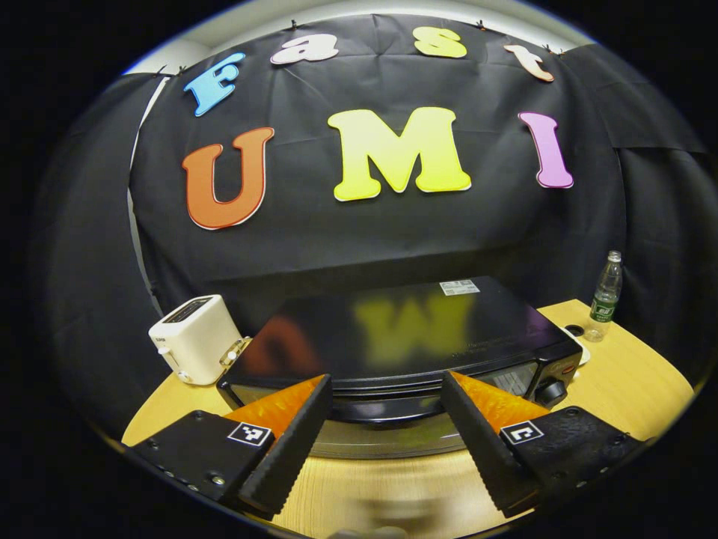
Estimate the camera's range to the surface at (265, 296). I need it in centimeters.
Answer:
56.0 centimeters
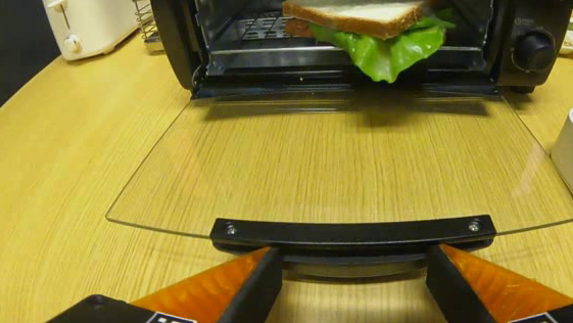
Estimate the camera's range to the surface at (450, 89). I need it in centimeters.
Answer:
22.4 centimeters
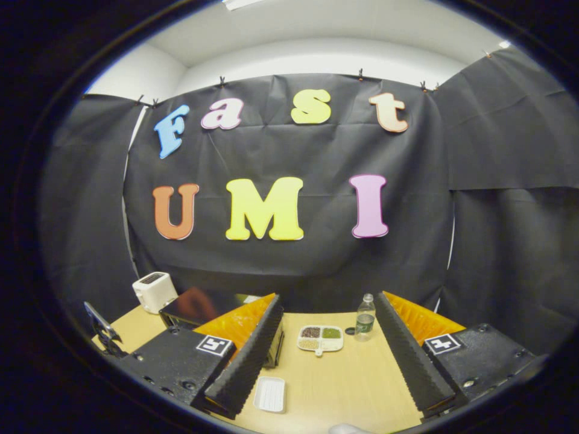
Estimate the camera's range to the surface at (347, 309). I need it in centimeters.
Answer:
76.6 centimeters
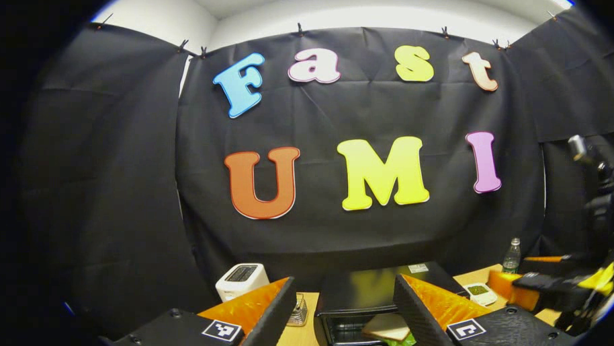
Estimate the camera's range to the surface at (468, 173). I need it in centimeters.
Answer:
64.8 centimeters
